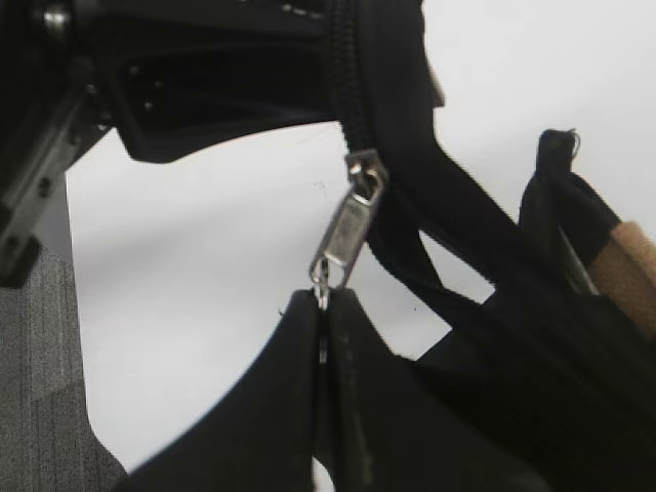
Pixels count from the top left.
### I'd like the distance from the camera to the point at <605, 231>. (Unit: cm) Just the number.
13.4

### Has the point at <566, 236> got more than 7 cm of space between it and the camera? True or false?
True.

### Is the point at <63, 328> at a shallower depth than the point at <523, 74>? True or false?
False.

